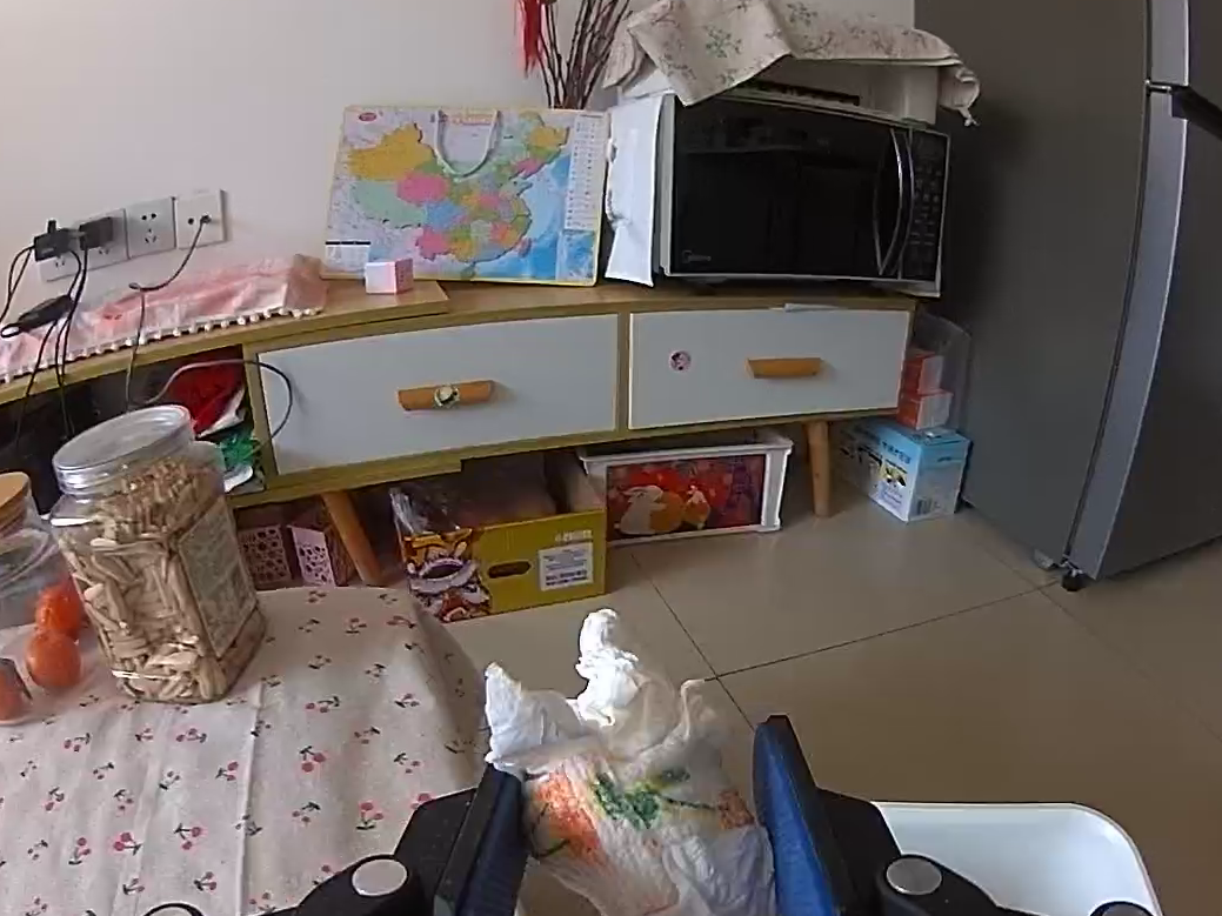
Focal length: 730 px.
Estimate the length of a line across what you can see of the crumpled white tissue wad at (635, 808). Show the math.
Physical size ≈ 3.1 cm
Opposite edges: (532, 855), (728, 766)
Apparent size = √((728 − 532)² + (855 − 766)²) = 215 px
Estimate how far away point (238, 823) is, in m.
0.279
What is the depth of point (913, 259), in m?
0.963
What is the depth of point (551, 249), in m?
0.976
